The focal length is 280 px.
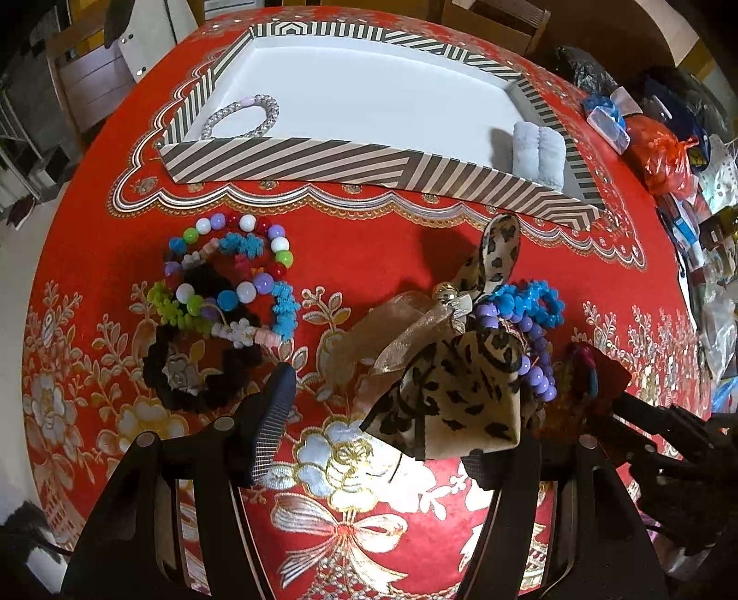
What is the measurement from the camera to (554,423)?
14.3 cm

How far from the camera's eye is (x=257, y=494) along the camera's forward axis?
0.350 feet

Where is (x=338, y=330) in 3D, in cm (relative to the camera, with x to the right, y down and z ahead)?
(-1.3, 1.4, 13.8)

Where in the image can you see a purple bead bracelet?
[536,350]

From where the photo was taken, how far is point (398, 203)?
0.554 ft

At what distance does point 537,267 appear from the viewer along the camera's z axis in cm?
17.7

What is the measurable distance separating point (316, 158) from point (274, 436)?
135mm

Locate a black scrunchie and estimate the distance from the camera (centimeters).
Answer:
[221, 286], 12.2 centimeters

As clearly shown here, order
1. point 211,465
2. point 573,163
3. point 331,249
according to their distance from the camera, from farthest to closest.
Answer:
point 573,163, point 331,249, point 211,465

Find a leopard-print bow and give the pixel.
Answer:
(466, 393)

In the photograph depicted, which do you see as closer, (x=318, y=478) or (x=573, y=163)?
(x=318, y=478)

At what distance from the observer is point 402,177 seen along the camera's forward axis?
0.513 ft

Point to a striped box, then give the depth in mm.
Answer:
[295,161], 141 mm

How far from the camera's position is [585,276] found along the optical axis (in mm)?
188

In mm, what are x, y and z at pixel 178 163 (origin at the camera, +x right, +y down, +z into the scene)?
(-110, -81, 126)

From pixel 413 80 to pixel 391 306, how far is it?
241 millimetres

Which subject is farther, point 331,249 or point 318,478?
point 331,249

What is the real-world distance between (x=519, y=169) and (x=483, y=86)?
180 millimetres

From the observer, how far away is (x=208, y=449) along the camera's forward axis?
64mm

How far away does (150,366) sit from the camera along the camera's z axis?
0.329 feet

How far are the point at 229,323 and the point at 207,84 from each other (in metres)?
0.19

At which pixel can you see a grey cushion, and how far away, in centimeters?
(539, 153), 16.9 centimeters

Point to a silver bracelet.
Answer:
(244, 115)
